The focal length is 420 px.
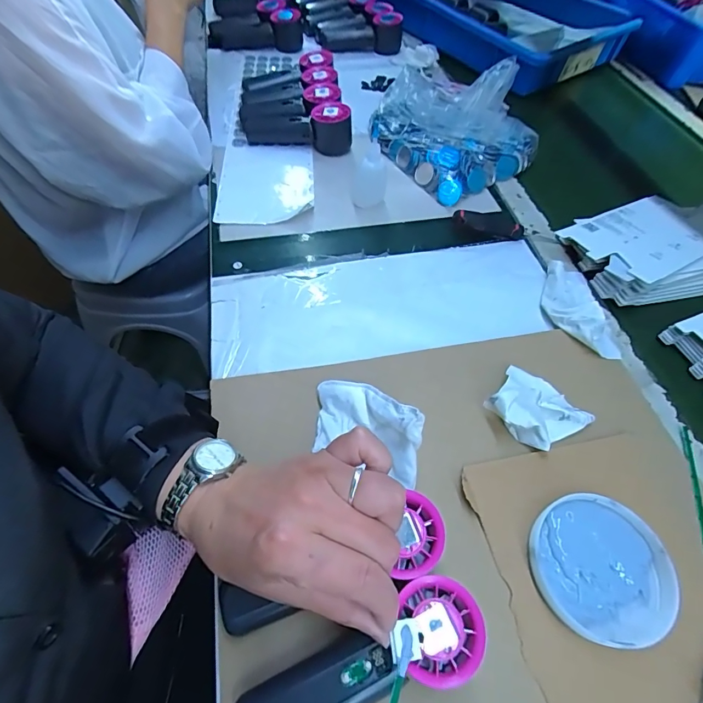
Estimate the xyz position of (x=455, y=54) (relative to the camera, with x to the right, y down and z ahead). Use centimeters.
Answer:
(22.5, -64.2, 90.9)

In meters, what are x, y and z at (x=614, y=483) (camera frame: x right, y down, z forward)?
(0.227, 0.114, 0.362)

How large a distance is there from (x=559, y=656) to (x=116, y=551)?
1.022 ft

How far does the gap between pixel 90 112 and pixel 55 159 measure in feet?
0.284

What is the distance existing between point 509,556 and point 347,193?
1.518 ft

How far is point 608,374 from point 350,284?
28.9 centimetres

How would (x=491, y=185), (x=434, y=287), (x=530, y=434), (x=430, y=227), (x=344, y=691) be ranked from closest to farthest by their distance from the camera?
(x=344, y=691)
(x=530, y=434)
(x=434, y=287)
(x=430, y=227)
(x=491, y=185)

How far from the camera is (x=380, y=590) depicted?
0.219 meters

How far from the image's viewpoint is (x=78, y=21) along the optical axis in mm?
440

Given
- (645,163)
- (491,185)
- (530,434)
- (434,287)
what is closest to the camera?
(530,434)

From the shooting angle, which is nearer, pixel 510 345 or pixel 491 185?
pixel 510 345

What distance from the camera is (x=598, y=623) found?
0.994ft

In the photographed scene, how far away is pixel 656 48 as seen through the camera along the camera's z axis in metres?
0.854

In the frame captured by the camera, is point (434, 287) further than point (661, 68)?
No

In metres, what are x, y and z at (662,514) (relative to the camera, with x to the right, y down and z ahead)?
(0.258, 0.135, 0.349)

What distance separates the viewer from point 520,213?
584mm

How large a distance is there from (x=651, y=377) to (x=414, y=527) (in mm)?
321

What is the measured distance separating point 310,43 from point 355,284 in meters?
0.683

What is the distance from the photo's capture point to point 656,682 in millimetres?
289

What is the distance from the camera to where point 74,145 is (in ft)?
1.645

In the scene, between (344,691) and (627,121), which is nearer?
(344,691)

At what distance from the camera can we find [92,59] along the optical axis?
456 millimetres

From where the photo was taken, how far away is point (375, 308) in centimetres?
46.7
